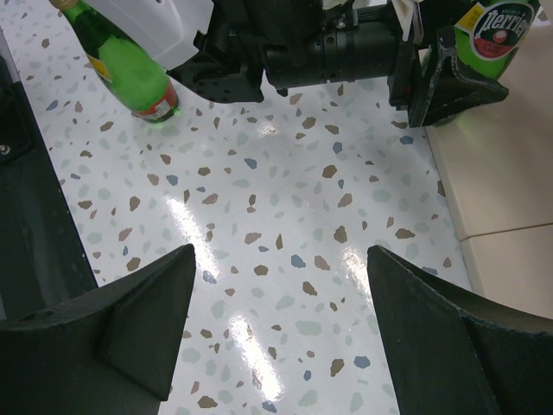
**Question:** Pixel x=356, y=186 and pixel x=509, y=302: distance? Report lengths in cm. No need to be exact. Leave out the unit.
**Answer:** 19

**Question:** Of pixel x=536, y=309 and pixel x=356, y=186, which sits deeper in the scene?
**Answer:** pixel x=356, y=186

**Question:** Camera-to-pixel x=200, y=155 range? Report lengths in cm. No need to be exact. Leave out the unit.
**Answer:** 44

